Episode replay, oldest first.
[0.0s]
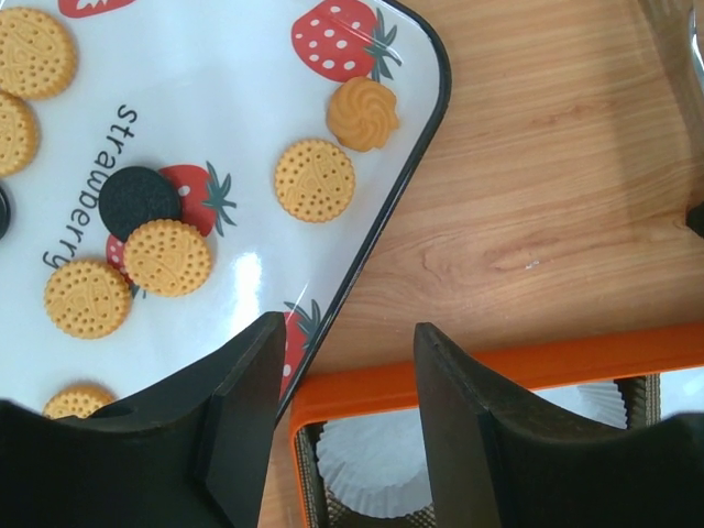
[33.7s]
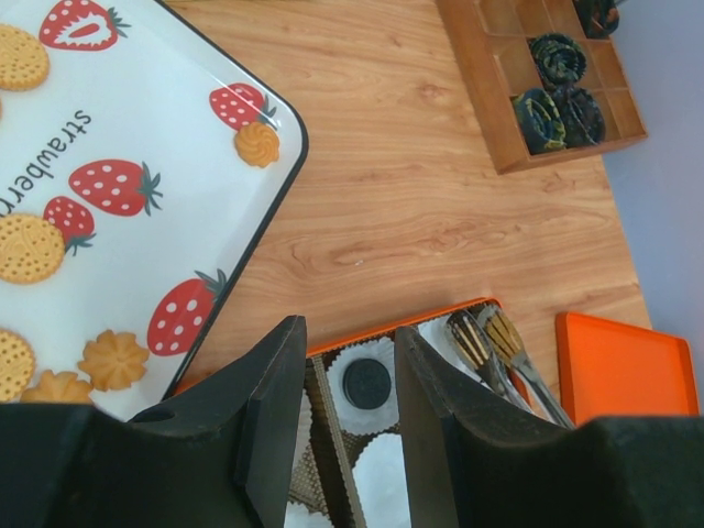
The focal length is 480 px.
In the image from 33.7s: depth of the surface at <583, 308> 65.6 centimetres
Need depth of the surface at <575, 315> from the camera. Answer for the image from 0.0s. 31.3 centimetres
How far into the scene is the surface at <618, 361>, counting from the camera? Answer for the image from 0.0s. 27.5 centimetres
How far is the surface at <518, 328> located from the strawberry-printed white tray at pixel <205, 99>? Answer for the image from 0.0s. 24.2 centimetres
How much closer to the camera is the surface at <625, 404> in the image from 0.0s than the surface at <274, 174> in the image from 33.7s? 14.4 centimetres
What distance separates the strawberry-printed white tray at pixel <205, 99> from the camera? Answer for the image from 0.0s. 27.7 centimetres
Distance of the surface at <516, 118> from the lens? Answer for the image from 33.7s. 59.6 centimetres
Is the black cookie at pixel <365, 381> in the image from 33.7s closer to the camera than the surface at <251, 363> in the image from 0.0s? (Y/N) N
